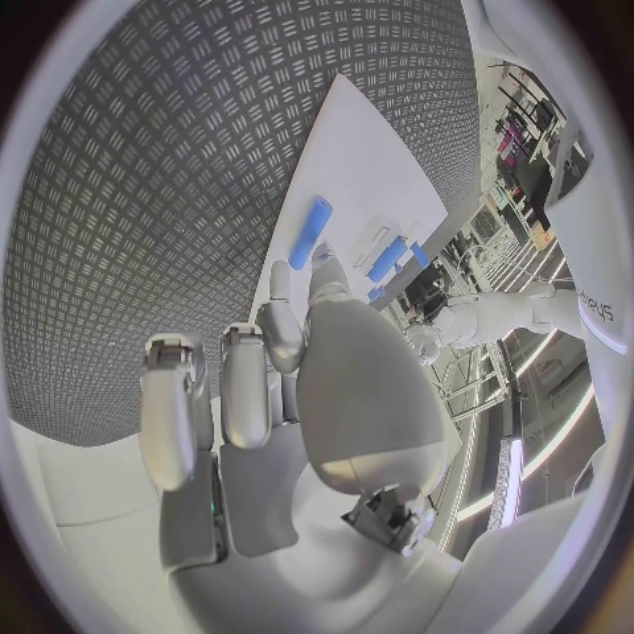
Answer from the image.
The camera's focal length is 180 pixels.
Query: The peg near [312, 234] nearer to the lens than the surface at [455, 439]?
Result: Yes
Query: The surface at [231, 148] nearer to the lens than the surface at [301, 239]?
Result: Yes
Query: The surface at [328, 172] nearer to the lens than the surface at [373, 184]?
Result: Yes
Query: The surface at [201, 171] nearer to the lens than the surface at [219, 301]?
Result: Yes
